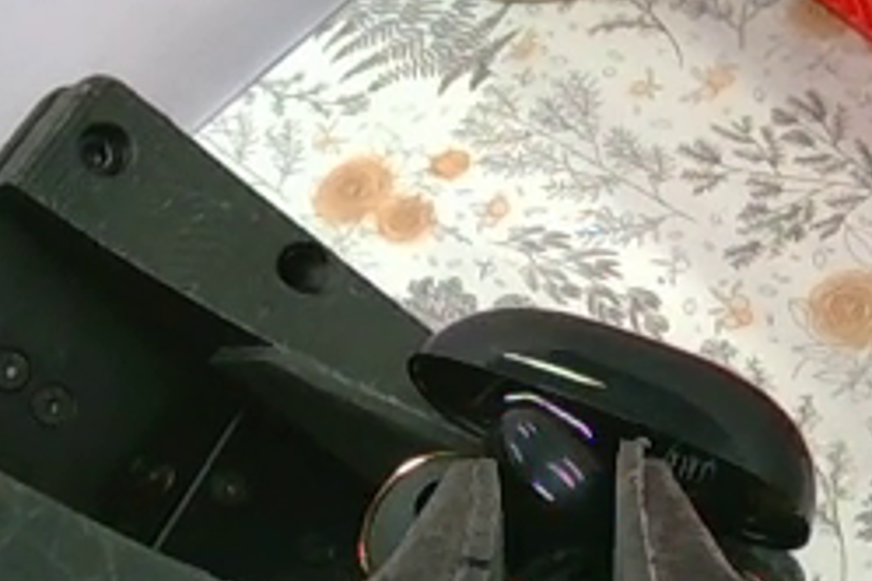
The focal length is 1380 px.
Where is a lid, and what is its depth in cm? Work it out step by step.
Pixel: (726, 439)
Edge pixels: (436, 335), (815, 489)
Span in the image = √((815 − 436)² + (489 − 335)²) = 409 px
Actual span ≈ 4.9 cm
Distance from the camera = focal length × actual span ÷ span in the image = 1380 × 4.9 ÷ 409 = 16.5 cm
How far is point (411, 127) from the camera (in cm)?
75.1
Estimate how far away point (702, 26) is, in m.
0.728
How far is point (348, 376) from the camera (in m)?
0.190
